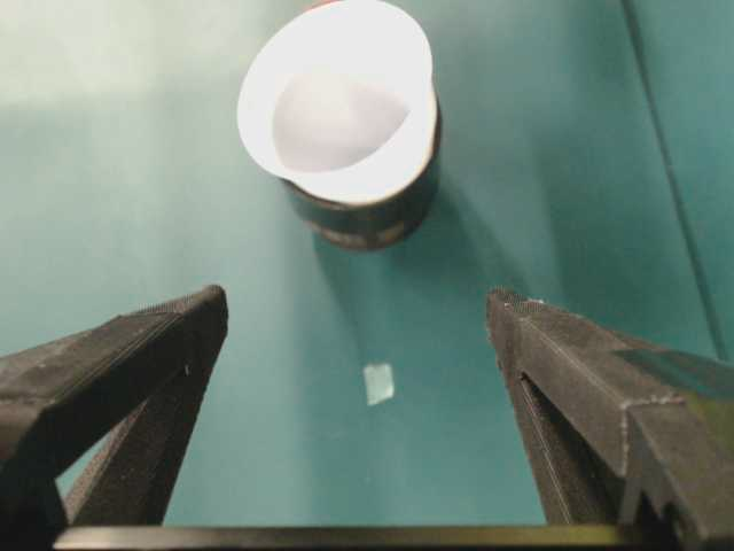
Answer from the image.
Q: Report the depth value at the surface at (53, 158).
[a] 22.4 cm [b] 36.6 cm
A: b
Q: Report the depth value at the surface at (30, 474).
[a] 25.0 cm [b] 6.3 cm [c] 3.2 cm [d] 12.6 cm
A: b
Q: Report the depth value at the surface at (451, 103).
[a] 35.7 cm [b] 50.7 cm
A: a
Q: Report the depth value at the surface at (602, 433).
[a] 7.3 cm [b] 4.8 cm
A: a
